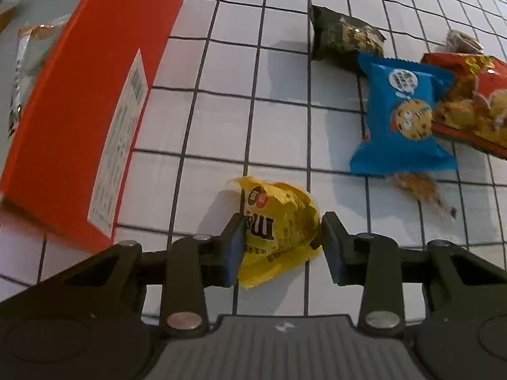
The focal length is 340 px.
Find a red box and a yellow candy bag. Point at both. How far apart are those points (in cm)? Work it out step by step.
Red box: at (107, 92), depth ≈ 13.5 cm
Yellow candy bag: at (282, 223), depth ≈ 13.5 cm
Difference in the image plane ≈ 9.6 cm
Depth difference = 13.5 - 13.5 = 0.0 cm
Total distance = sqrt(difference in the image plane^2 + depth difference^2) = sqrt(9.6^2 + 0.0^2) = 9.6 cm
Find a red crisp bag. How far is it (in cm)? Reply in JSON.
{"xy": [490, 110], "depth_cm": 18.7}
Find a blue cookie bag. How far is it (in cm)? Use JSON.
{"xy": [404, 120], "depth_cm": 18.9}
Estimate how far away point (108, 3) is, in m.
0.118
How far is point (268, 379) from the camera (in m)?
0.045
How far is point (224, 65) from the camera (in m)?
0.228
